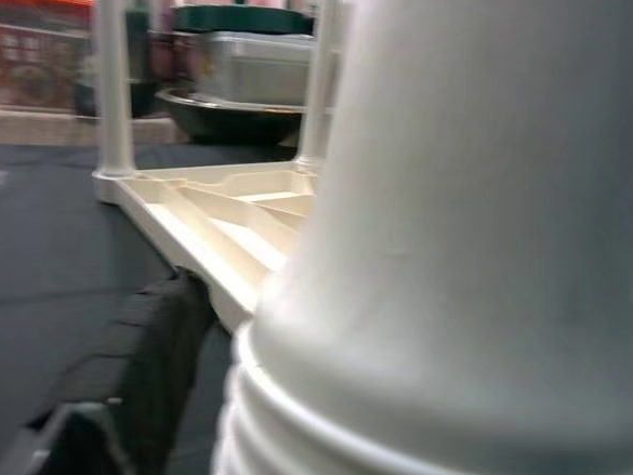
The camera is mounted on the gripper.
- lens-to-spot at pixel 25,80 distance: 1.064 m
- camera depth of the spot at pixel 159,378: 0.077 m
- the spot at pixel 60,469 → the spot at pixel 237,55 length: 0.956 m
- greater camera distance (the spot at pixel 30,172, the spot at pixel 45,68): The spot at pixel 45,68
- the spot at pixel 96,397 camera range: 0.061 m
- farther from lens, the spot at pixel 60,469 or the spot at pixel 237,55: The spot at pixel 237,55
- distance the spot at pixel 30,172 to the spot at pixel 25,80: 0.560 m
